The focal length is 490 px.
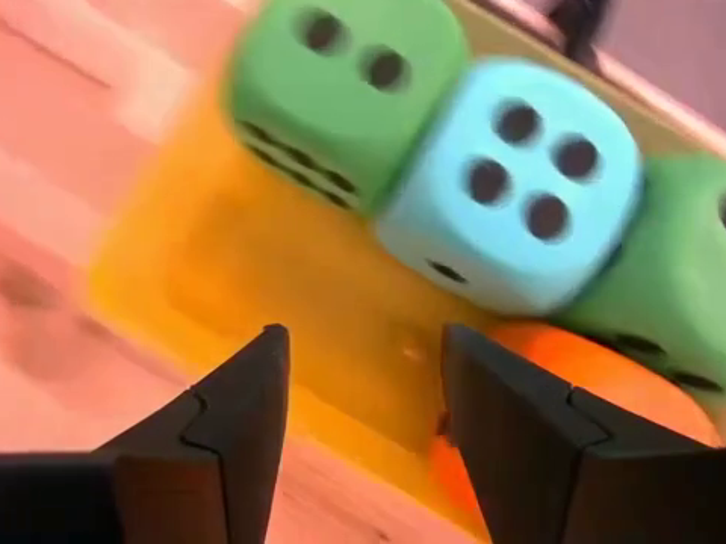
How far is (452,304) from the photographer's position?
0.26m

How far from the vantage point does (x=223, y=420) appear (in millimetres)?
64

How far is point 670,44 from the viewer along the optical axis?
0.29 meters

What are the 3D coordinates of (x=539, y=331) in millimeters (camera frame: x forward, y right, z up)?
(202, 70, -24)

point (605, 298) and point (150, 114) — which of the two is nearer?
point (605, 298)

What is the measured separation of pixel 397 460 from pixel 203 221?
15.2cm

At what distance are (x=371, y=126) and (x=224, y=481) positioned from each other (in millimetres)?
143

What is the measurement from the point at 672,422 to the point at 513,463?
0.14m

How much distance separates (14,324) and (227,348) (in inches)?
4.19

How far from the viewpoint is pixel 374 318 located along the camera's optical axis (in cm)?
25.3

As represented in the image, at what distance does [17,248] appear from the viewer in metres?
0.23

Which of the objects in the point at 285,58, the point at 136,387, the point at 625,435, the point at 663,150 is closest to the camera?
the point at 625,435

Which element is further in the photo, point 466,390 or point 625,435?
point 466,390

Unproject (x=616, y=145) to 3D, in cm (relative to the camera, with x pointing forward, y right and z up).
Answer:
(18.7, 9.3, 4.7)

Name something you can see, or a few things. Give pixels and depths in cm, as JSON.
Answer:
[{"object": "teal die", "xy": [522, 180], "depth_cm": 18.2}, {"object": "orange die", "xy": [613, 378], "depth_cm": 18.3}]

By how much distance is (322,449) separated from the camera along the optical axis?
244 mm

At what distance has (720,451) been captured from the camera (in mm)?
42

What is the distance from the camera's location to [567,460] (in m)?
0.06
